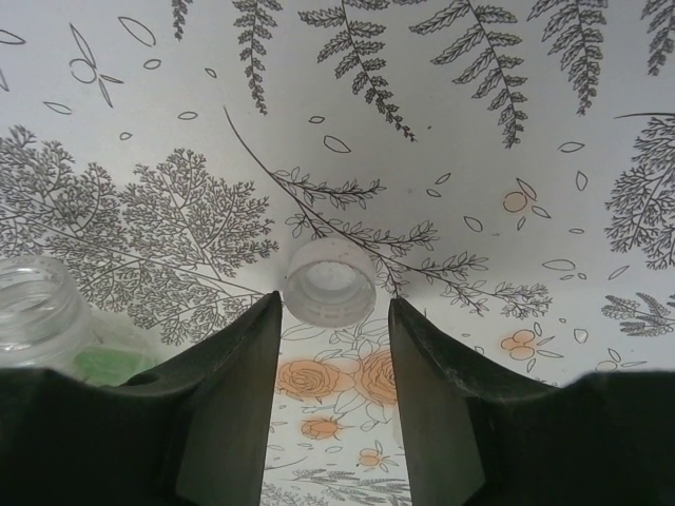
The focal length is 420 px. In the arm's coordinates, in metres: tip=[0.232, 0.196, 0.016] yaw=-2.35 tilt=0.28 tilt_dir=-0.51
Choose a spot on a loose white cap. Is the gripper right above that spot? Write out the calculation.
Loose white cap: pixel (329, 278)
Where the gripper would land: (335, 301)
Error right in the image ~ -0.003 m
Error up in the image ~ 0.007 m
Image right, in the arm's axes = (cos(yaw), sin(yaw)) = (cos(-2.35), sin(-2.35)) = (-0.703, -0.711)
Image up, in the arm's axes = (-sin(yaw), cos(yaw)) = (0.711, -0.703)
Move = error right * image right + error up * image up = -0.003 * (-0.703, -0.711) + 0.007 * (0.711, -0.703) = (0.007, -0.003) m
Goal = tip + move = (0.232, 0.196) + (0.007, -0.003) = (0.239, 0.193) m
Distance to move = sqrt(0.007**2 + (-0.003)**2) = 0.008 m
Lined up (within 0.02 m)? 0.008 < 0.02, so yes
